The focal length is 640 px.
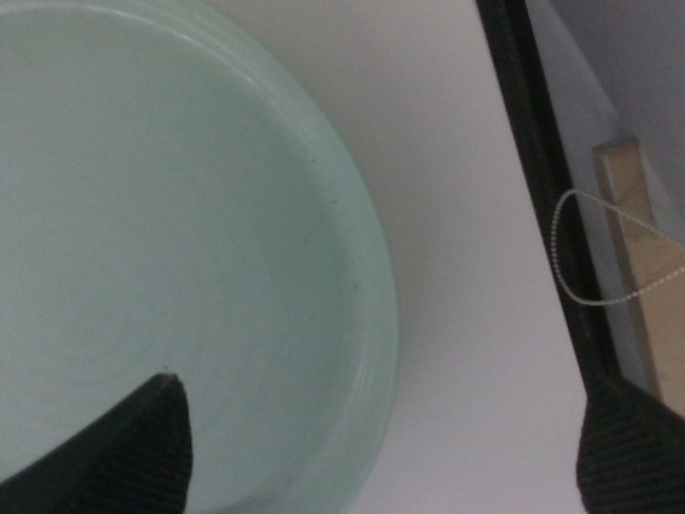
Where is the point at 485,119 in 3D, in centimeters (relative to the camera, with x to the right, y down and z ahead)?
(3.8, -3.6, 17.0)

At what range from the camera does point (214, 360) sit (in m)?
0.188

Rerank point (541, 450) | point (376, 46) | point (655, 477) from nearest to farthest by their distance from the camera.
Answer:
point (655, 477), point (376, 46), point (541, 450)

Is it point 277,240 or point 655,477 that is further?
point 277,240

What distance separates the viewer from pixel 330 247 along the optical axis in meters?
0.179

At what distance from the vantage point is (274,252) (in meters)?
0.180

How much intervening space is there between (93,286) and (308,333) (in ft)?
0.209

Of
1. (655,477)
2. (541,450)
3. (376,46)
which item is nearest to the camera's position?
(655,477)

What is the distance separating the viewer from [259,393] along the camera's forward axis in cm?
18.9

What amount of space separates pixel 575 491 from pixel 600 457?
3.68 inches

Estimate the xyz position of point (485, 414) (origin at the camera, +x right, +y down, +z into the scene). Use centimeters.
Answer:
(4.2, 4.6, 18.8)

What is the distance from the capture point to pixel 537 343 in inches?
7.18

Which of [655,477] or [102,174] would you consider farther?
[102,174]

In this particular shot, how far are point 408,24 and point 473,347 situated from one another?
0.294 feet

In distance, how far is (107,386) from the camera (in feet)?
0.629

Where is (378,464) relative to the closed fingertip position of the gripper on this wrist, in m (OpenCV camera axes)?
(0.004, 0.030, 0.075)

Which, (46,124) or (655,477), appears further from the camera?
(46,124)

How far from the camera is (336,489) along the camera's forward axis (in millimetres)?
194

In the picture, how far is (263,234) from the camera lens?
0.588 ft

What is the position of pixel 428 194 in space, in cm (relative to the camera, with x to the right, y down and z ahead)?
(2.3, -1.7, 17.5)

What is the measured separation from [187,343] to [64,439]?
5.1cm

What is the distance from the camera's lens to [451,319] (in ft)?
0.599

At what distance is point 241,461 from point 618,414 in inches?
4.83

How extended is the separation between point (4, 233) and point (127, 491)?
12.1cm

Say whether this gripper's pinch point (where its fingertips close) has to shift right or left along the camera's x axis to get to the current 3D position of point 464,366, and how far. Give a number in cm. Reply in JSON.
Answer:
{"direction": "right", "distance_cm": 2.8}

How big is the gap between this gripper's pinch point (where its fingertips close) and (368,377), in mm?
65

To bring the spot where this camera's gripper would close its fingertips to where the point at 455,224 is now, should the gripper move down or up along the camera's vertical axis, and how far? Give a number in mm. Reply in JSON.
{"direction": "up", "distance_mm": 41}
